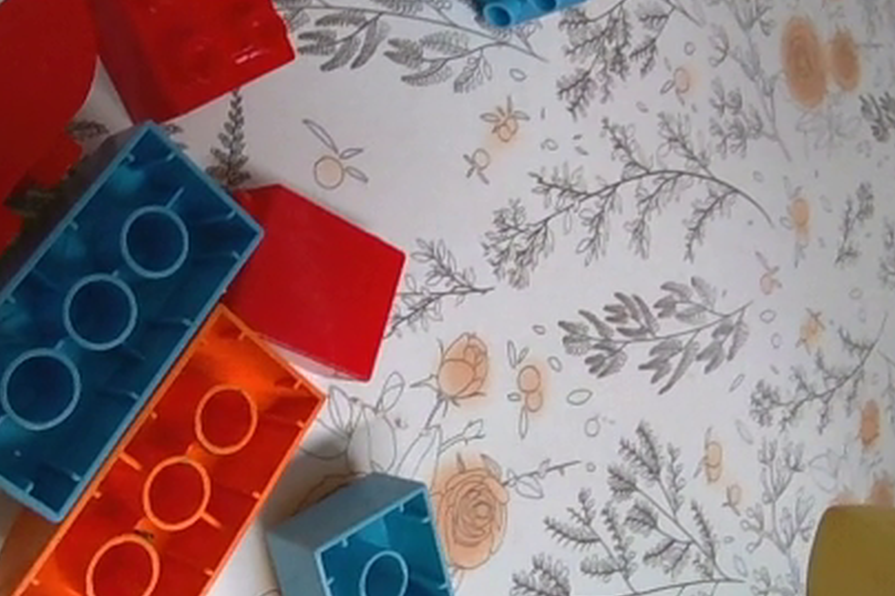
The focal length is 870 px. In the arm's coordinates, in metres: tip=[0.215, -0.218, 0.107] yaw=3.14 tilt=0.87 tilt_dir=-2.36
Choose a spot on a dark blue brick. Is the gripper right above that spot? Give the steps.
Dark blue brick: pixel (80, 322)
Where the gripper would land: (117, 473)
Offset right in the image ≈ -0.007 m
Offset up in the image ≈ 0.027 m
Image right, in the arm's axes = (cos(yaw), sin(yaw)) = (cos(3.14), sin(3.14)) = (-1.000, 0.002)
Image up, in the arm's axes = (-sin(yaw), cos(yaw)) = (-0.002, -1.000)
Move = offset right · image right + offset up · image up = -0.007 · (-1.000, 0.002) + 0.027 · (-0.002, -1.000) = (0.007, -0.027) m
Target = tip + move = (0.215, -0.218) + (0.007, -0.027) = (0.222, -0.245) m
Length of the move = √(0.007² + (-0.027)²) = 0.028 m
Lined up (within 0.02 m)? 0.028 ≥ 0.02, so no
